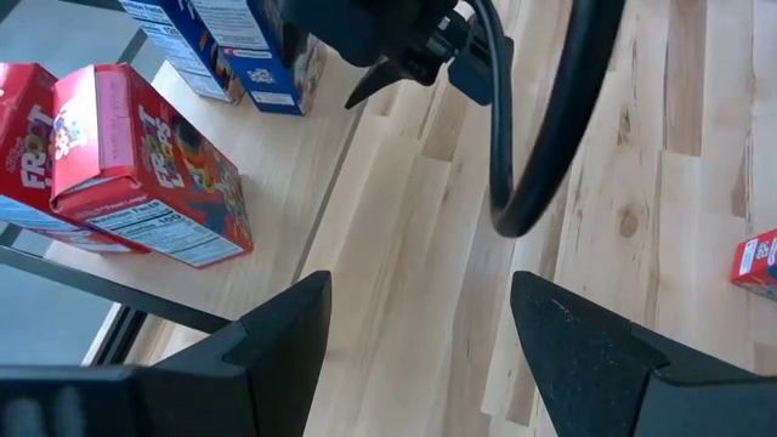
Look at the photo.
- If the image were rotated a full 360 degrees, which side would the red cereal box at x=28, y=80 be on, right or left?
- left
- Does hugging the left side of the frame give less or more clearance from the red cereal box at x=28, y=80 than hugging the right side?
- less
